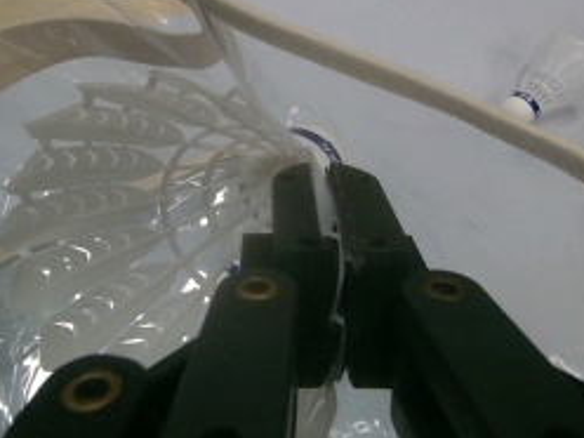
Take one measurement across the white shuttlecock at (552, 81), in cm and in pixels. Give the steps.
Real span ≈ 4.1 cm
Opposite edges: (533, 62), (571, 100)
Span in pixels = √((571 − 533)² + (100 − 62)²) = 54 px
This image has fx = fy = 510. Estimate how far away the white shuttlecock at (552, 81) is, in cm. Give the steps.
Distance = focal length × real span ÷ span in pixels = 510 × 4.1 ÷ 54 = 38.7 cm
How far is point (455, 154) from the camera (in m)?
0.385
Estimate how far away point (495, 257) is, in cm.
35.7
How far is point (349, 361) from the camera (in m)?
0.081
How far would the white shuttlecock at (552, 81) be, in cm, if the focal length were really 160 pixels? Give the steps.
Distance = focal length × real span ÷ span in pixels = 160 × 4.1 ÷ 54 = 12.1 cm
